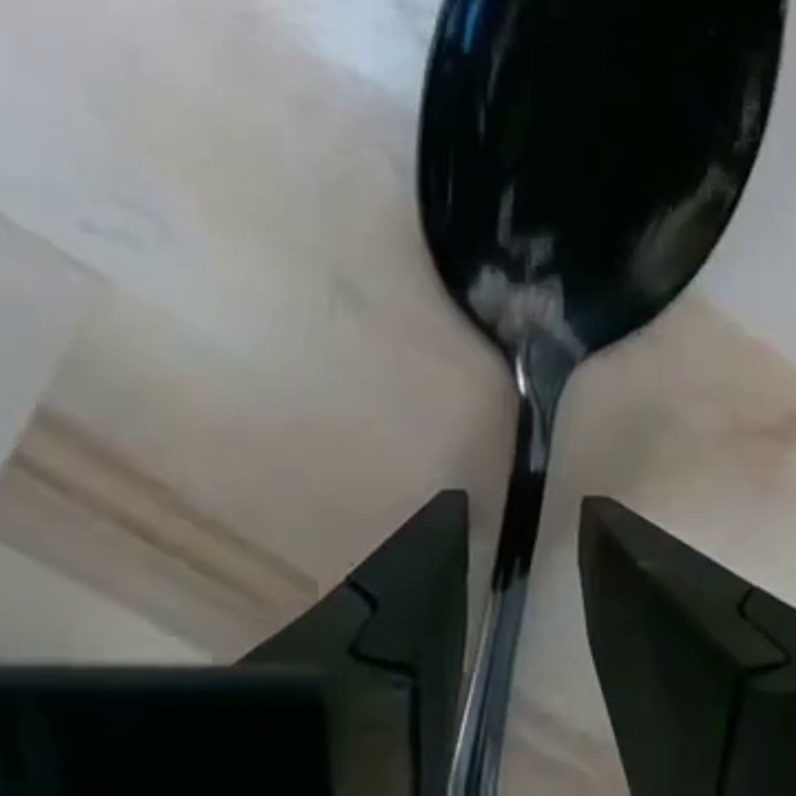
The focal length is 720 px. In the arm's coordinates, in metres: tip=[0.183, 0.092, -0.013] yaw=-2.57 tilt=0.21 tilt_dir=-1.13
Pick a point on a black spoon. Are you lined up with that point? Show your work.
Black spoon: pixel (595, 111)
Going straight down, the gripper lands at: (527, 520)
Error right in the image: about 0.008 m
Error up in the image: about 0.058 m
Image right, in the arm's axes = (cos(yaw), sin(yaw)) = (cos(-2.57), sin(-2.57)) = (-0.841, -0.541)
Image up, in the arm's axes = (-sin(yaw), cos(yaw)) = (0.541, -0.841)
Move = error right * image right + error up * image up = 0.008 * (-0.841, -0.541) + 0.058 * (0.541, -0.841) = (0.025, -0.053) m
New position = tip + move = (0.183, 0.092) + (0.025, -0.053) = (0.208, 0.039) m
Length of the move = sqrt(0.025^2 + (-0.053)^2) = 0.059 m
Lined up (within 0.02 m)? 0.059 >= 0.02, so no
